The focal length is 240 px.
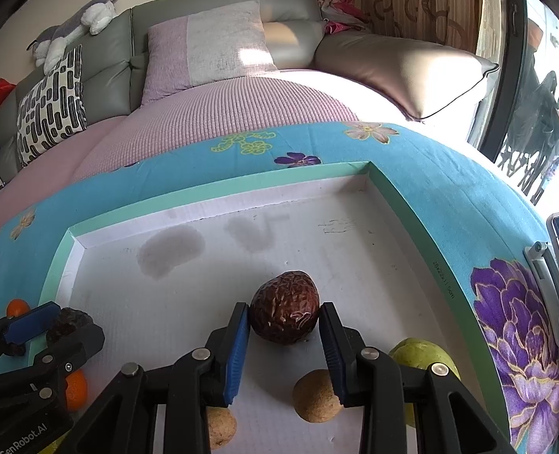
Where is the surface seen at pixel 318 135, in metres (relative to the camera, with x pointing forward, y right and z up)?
(0.292, 0.049, 0.120)

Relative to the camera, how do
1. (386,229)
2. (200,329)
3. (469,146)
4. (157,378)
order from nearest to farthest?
(157,378)
(200,329)
(386,229)
(469,146)

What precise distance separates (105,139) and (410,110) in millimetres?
672

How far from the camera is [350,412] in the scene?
0.092 meters

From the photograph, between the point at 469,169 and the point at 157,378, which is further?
the point at 469,169

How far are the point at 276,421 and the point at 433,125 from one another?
51.5cm

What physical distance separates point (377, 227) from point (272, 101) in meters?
0.326

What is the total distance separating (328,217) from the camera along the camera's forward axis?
187 mm

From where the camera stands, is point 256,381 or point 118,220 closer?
point 256,381

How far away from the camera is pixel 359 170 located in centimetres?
19.2

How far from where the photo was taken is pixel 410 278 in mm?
143

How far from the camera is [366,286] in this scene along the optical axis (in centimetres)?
14.3

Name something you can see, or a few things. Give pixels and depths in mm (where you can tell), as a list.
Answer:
- stand (547, 285)
- round dark brown fruit (286, 309): 106 mm
- green pear (424, 356): 77 mm

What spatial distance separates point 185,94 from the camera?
1.663 ft

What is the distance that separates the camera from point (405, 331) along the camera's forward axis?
0.119 m

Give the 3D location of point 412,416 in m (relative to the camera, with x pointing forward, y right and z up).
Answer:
(0.067, 0.058, -0.081)

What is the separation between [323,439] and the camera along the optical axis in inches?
3.28

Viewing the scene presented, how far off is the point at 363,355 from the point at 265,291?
6.0cm
